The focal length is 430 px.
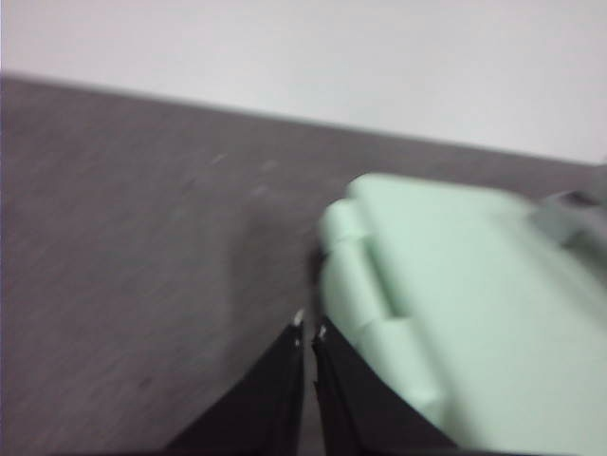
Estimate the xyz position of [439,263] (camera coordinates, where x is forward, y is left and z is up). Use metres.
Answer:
(0.281, -0.084, -0.023)

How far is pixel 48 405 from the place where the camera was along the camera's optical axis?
0.238m

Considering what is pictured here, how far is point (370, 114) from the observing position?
73.6 centimetres

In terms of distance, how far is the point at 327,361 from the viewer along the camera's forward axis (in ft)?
0.310

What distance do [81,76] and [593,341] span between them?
2.262ft

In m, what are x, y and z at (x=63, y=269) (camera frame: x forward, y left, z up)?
(0.328, 0.188, -0.031)

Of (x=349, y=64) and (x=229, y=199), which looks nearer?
(x=229, y=199)

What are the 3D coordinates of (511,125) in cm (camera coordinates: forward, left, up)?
(79.4, -36.8, 18.8)

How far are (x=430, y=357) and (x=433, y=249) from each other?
0.326 ft

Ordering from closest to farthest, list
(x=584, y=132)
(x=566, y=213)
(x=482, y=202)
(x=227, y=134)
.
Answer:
(x=566, y=213) < (x=482, y=202) < (x=227, y=134) < (x=584, y=132)

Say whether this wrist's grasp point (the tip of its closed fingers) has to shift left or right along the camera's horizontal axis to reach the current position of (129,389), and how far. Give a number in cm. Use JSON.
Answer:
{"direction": "left", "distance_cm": 10.8}

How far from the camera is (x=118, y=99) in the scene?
65.5cm

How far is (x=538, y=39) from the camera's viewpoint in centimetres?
71.0

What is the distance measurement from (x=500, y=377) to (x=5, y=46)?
0.718m

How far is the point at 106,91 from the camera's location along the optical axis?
646 mm

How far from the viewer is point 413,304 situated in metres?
0.242

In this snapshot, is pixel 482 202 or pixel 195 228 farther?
pixel 195 228

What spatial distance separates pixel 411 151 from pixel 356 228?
0.453 meters

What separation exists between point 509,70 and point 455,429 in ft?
2.325

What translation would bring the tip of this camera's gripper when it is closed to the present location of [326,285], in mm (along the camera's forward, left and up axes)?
(174, -10, -10)

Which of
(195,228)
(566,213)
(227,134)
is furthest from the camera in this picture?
(227,134)

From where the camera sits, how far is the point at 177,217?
0.421 meters

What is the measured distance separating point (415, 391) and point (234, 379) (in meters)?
0.126

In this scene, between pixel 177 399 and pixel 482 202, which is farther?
pixel 482 202

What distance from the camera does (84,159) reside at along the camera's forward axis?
47.8 centimetres

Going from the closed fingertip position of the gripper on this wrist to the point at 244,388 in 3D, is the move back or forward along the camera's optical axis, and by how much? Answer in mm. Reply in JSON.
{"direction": "back", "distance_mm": 39}

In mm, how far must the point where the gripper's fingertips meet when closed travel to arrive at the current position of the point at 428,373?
109
